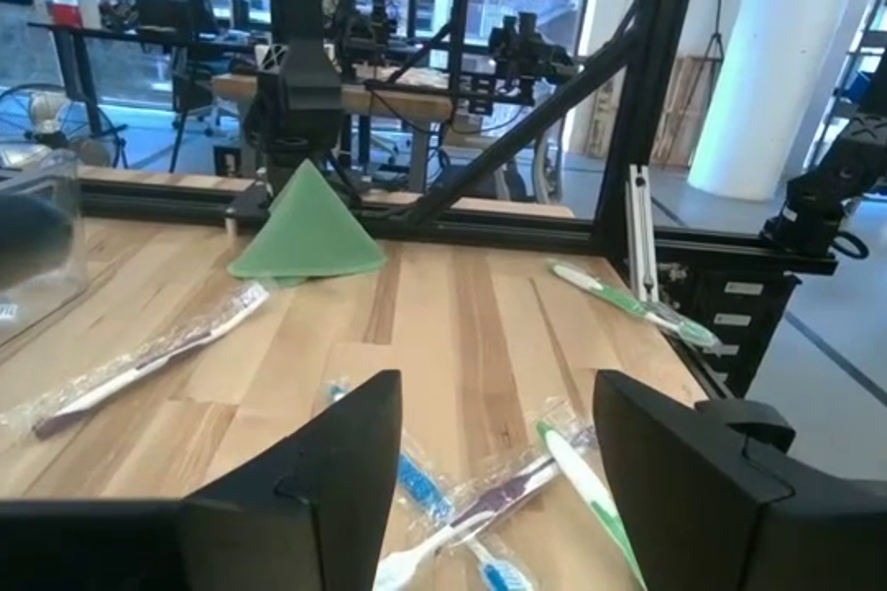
Before approaching the white brush near (398, 567), the arm must first move 4 centimeters left and 13 centimeters down.
Only counting the approach direction, the white brush near (398, 567) is forward of the fingertip plane by 7 centimeters.
Seen from the wrist camera, the green-and-white toothbrush near (621, 297) is offset from the fingertips by 14 centimeters right.
The fingertips would draw even with the green-and-white toothbrush near (621, 297) after a forward move of 37 centimeters.
